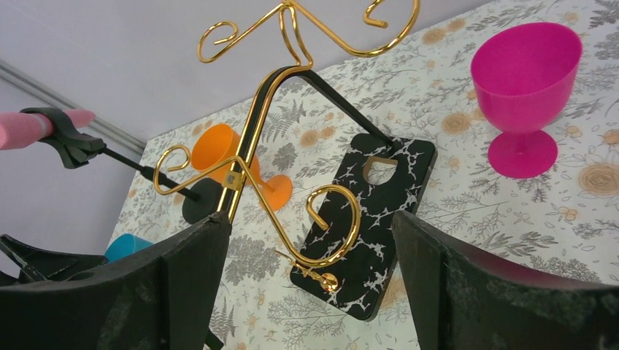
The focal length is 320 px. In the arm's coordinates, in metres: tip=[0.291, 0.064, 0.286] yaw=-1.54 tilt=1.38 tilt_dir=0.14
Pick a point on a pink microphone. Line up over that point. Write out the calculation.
Pink microphone: pixel (24, 127)
Spot straight below the gripper: (438, 292)
Offset right in the picture ≈ -0.396 m
Offset up in the picture ≈ 0.182 m
Picture right, in the arm's axes = (cos(yaw), sin(yaw)) = (cos(-1.54), sin(-1.54)) = (0.031, -1.000)
Picture up, in the arm's axes = (-sin(yaw), cos(yaw)) = (1.000, 0.031)
Move = offset right * picture right + offset up * picture up = -0.396 * (0.031, -1.000) + 0.182 * (1.000, 0.031) = (0.170, 0.402) m
Target = tip + move = (0.291, 0.064) + (0.170, 0.402) = (0.461, 0.466) m
Distance to move = sqrt(0.170^2 + 0.402^2) = 0.436 m
Lined up before moving (within 0.02 m)? 0.436 >= 0.02, so no
